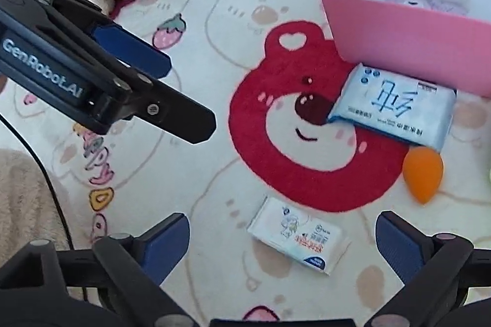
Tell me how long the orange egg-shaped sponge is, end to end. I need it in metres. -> Judging from the image, the orange egg-shaped sponge is about 0.054m long.
